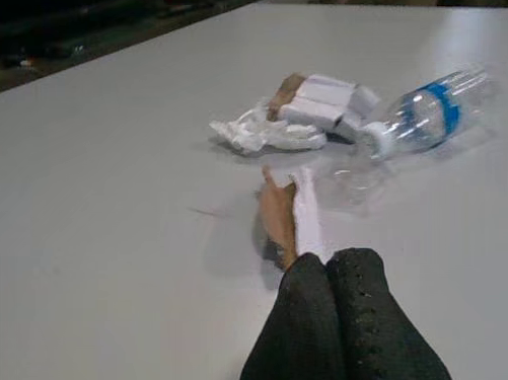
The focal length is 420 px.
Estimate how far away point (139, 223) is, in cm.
29.2
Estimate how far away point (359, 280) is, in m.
0.080
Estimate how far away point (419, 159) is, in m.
0.351
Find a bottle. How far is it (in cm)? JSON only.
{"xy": [442, 108], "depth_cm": 34.6}
